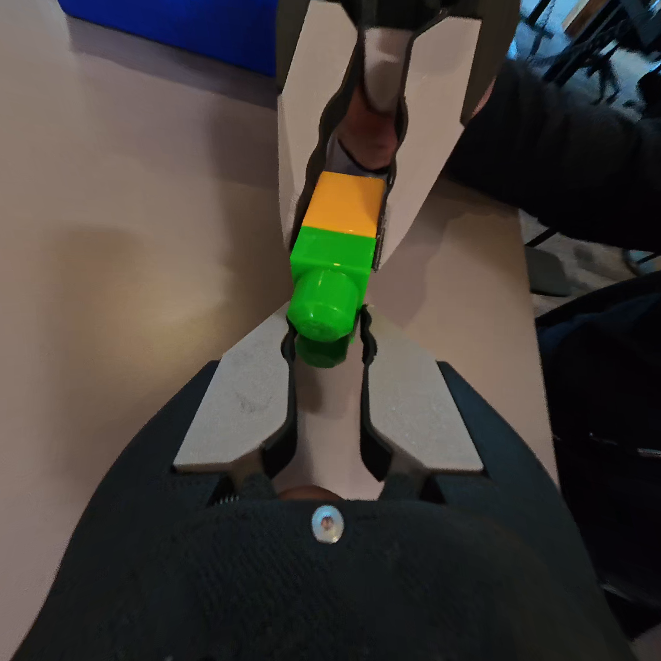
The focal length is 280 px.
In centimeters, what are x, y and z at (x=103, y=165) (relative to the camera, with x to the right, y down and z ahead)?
(-15.3, -11.1, 18.7)

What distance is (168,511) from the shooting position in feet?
0.179

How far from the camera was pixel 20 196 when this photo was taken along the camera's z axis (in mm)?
165

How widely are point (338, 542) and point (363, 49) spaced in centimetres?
19.3

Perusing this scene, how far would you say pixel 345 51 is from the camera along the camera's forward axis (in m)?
0.115

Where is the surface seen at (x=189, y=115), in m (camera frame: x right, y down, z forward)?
(-0.112, -0.172, 0.222)

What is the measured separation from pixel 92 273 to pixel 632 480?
0.473 meters

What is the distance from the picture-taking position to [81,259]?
163 millimetres

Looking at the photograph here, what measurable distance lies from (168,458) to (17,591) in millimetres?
129

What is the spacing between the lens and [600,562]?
0.989ft

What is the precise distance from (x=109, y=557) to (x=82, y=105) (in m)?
0.285

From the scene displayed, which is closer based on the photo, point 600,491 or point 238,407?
point 238,407

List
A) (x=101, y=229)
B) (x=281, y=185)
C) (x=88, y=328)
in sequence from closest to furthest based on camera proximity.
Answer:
(x=281, y=185)
(x=88, y=328)
(x=101, y=229)

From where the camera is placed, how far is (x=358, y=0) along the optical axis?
4.58 inches

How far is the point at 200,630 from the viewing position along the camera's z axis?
0.127 feet

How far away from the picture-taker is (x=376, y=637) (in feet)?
0.126

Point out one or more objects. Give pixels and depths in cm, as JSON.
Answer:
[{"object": "blue bin", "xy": [171, 28], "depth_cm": 22.7}, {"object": "beige table", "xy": [125, 250], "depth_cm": 17.3}, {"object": "green block", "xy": [331, 257], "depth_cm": 10.7}, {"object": "yellow block", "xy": [343, 202], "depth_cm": 12.1}]

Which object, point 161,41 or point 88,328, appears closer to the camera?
point 88,328
